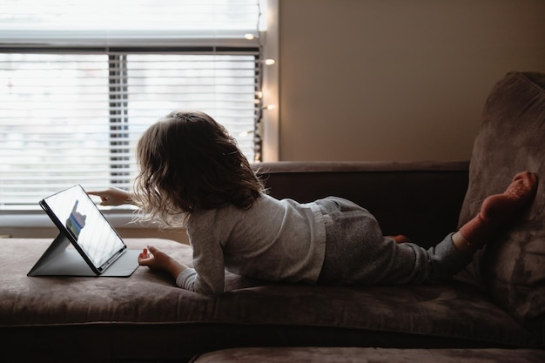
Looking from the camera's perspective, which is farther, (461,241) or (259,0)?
(259,0)

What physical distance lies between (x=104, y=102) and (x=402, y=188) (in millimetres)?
1503

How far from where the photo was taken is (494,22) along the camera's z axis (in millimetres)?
2311

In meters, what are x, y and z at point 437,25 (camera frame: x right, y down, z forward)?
(0.76, -0.72, 2.31)

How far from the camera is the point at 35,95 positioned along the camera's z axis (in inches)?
95.8

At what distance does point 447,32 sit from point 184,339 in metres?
1.84

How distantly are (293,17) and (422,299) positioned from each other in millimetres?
1486

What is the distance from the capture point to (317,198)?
1819 millimetres

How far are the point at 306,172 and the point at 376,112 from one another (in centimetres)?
70

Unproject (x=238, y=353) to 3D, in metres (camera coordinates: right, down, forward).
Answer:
(-0.07, 0.38, 1.09)

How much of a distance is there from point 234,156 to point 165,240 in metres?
0.70

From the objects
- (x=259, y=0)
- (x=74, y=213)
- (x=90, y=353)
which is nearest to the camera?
(x=90, y=353)

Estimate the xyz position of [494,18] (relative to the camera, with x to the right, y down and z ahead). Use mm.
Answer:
(1028, -752, 2311)

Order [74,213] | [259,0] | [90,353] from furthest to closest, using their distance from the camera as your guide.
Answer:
[259,0], [74,213], [90,353]

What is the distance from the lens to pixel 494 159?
1.53 meters

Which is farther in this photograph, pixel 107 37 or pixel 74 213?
pixel 107 37

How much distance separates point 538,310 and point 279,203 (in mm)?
732

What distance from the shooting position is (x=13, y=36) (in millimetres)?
2408

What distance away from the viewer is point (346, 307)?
126 cm

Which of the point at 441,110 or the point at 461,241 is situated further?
the point at 441,110

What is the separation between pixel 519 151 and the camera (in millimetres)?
1429

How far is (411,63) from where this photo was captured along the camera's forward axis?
2336 mm

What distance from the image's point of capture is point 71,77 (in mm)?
2424
